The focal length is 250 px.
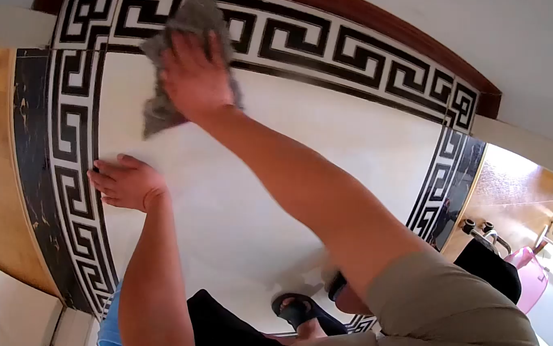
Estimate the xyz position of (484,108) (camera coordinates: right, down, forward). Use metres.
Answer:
(0.613, -0.175, 0.527)

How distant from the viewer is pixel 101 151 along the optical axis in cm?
39.6

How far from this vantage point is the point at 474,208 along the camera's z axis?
768 mm

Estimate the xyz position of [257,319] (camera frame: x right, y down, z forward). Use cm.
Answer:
(-6.4, 45.4, 67.5)

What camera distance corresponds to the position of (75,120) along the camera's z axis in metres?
0.362

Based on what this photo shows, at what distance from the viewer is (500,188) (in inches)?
30.20

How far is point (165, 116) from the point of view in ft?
1.319

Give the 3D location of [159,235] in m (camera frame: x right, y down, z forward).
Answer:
(-0.174, 0.095, 0.333)

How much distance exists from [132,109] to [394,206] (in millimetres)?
705

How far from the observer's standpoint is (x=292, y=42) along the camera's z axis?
15.36 inches

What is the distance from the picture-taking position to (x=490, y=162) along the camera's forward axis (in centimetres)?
67.0

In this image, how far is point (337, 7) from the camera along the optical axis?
358 millimetres

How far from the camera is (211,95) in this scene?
1.157 ft

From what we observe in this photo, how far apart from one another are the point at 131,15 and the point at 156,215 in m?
0.343
